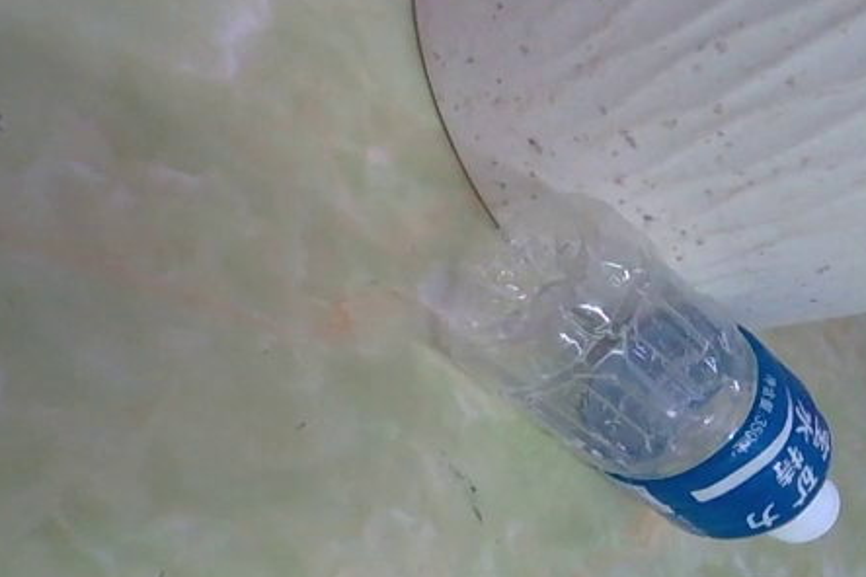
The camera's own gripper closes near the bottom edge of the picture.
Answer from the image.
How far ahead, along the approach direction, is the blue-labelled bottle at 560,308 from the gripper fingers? 11.4cm or so.
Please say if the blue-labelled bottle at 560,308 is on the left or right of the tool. For the blue-labelled bottle at 560,308, it's right.
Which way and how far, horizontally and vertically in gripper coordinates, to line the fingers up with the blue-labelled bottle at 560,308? Go 6.0cm right and 2.1cm down.
